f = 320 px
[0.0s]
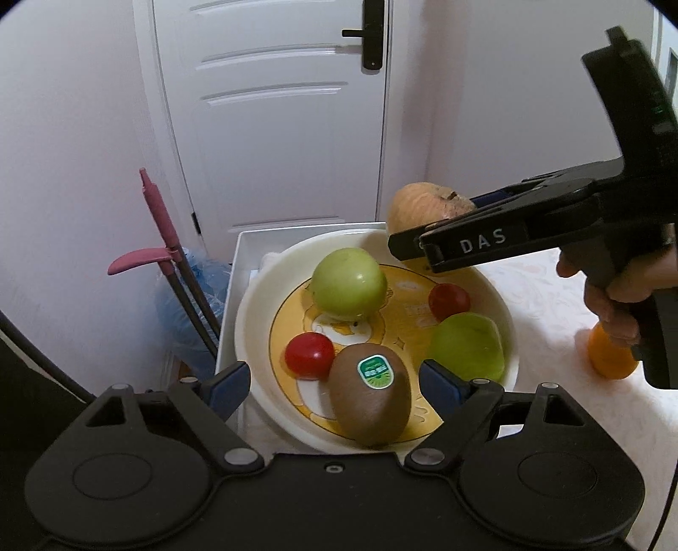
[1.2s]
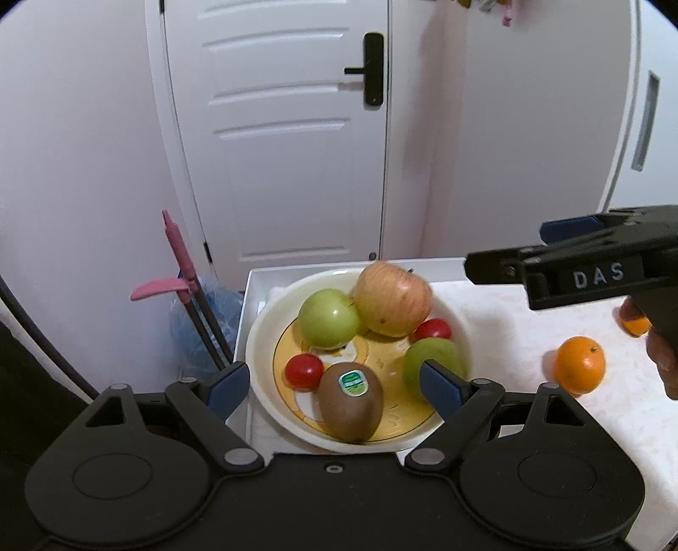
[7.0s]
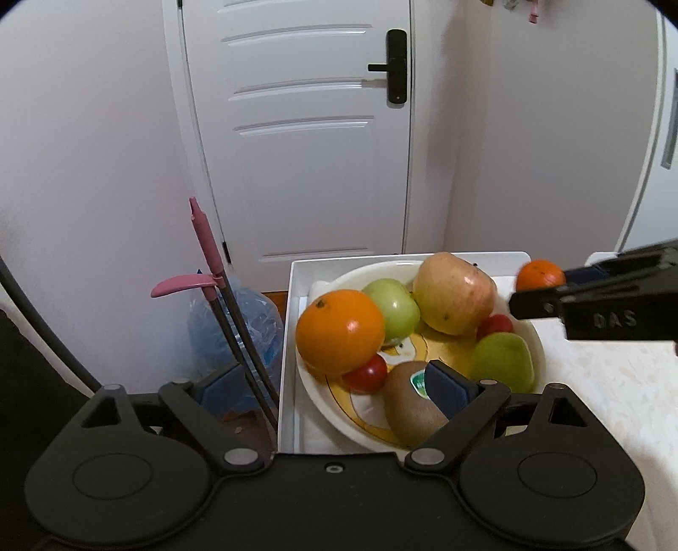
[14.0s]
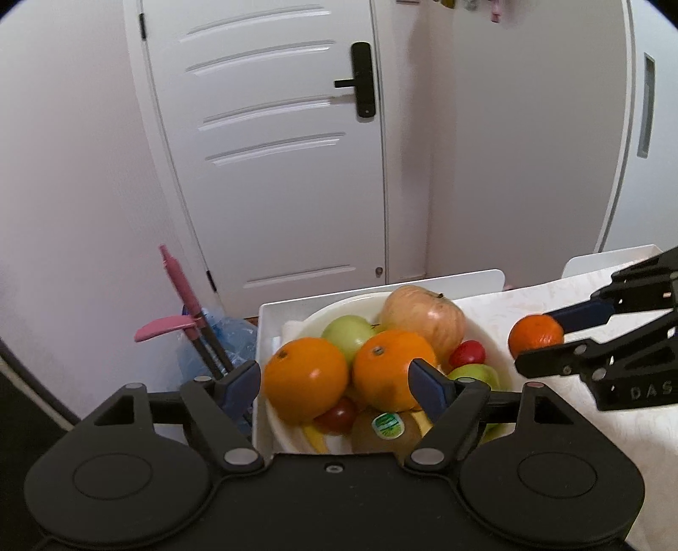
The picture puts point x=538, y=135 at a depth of 502 mm.
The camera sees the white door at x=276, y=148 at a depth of 1008 mm.
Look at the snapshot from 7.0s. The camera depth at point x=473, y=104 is 848 mm.
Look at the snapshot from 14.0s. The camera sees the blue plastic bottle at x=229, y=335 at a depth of 827 mm.
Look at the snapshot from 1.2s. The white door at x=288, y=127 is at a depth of 1004 mm.
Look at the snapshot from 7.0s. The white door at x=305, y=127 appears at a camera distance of 994 mm.
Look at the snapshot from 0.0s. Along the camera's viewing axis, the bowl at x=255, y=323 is 221 mm out.
